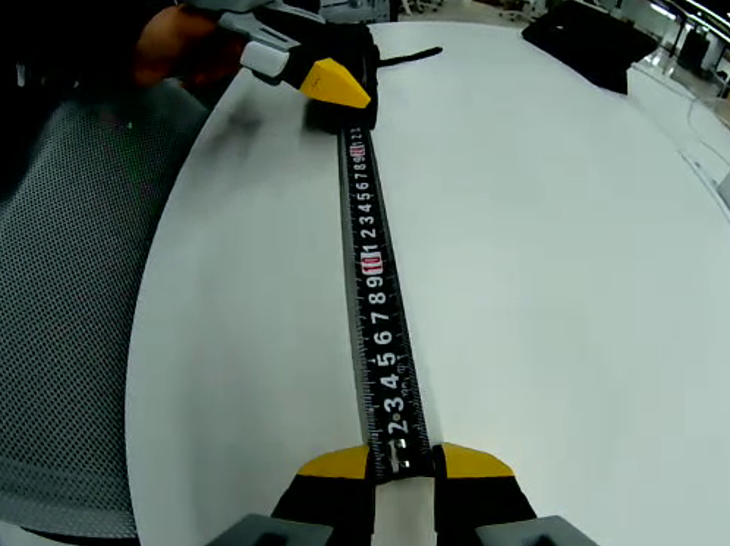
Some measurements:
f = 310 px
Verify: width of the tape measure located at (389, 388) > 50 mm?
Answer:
No
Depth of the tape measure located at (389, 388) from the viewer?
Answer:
Around 4.8 in
